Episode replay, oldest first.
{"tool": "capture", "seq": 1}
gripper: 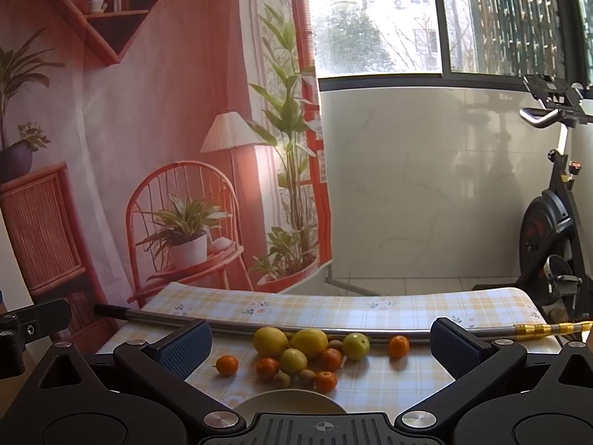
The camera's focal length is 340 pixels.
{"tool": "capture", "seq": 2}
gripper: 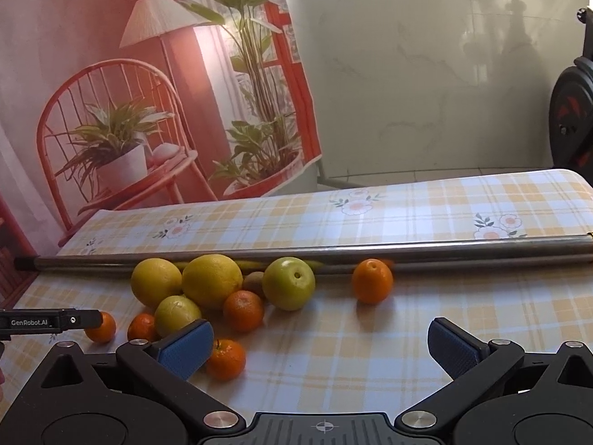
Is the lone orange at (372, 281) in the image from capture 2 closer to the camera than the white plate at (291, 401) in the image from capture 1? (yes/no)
Yes
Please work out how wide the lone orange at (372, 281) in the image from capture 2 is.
Around 1.4 in
